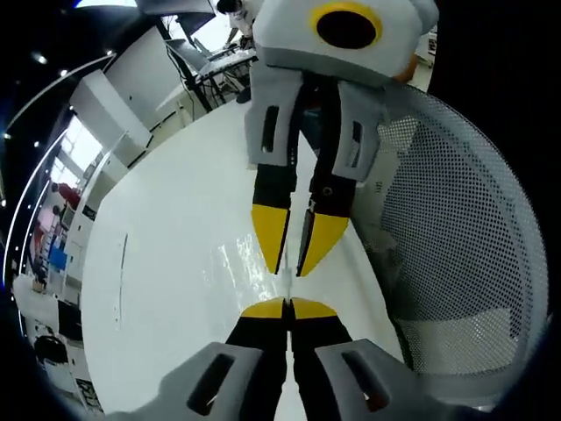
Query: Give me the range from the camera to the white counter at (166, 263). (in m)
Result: 0.313
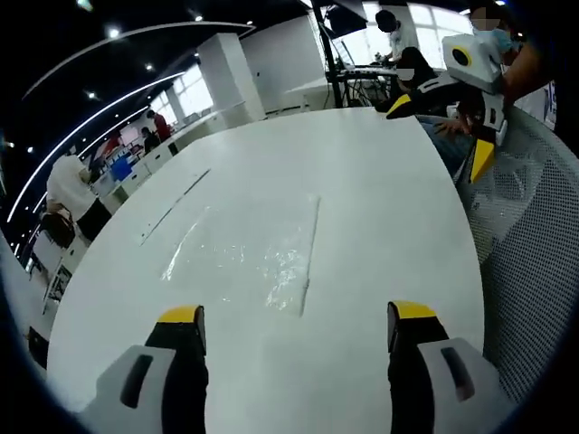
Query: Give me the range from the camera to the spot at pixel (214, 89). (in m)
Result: 3.633
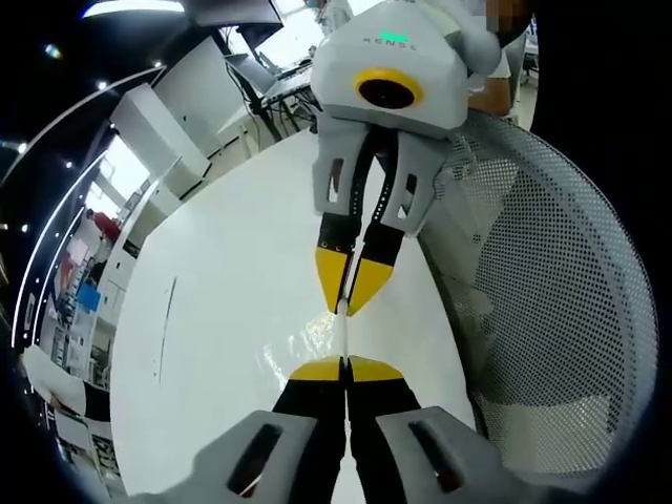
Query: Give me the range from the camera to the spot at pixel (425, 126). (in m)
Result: 0.096
